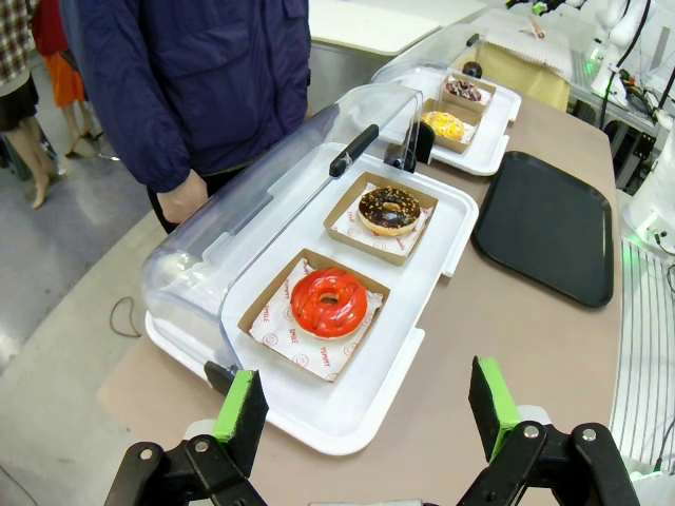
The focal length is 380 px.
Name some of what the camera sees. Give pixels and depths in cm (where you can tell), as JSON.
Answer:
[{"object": "clear lid", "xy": [265, 201]}, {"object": "chocolate donut", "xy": [389, 209], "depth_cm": 56.6}, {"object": "black tray", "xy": [545, 224], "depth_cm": 61.6}, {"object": "white tray", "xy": [348, 416], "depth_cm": 39.8}, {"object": "red donut", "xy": [328, 302], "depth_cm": 46.3}, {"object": "tabletop", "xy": [506, 342], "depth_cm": 47.0}]

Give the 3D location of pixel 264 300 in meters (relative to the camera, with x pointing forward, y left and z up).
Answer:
(0.454, 0.099, -0.034)

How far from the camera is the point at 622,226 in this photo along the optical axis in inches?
32.59

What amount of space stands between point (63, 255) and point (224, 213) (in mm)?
1859

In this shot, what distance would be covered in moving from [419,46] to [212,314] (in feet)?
3.235

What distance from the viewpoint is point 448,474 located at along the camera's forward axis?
36.4 cm

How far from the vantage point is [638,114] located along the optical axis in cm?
146.4

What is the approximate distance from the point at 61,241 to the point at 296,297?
1.944 meters

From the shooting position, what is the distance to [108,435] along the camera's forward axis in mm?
1081

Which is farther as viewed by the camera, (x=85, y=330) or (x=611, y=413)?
(x=85, y=330)

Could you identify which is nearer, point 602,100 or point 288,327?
point 288,327

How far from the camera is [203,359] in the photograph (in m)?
0.405

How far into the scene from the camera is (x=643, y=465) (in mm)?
468

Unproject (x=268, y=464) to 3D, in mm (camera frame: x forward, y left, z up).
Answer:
(362, 81, -202)

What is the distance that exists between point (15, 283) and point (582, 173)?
2450 millimetres

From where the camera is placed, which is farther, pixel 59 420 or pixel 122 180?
pixel 122 180

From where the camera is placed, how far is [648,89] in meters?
1.774

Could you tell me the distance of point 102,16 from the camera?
12.78 inches
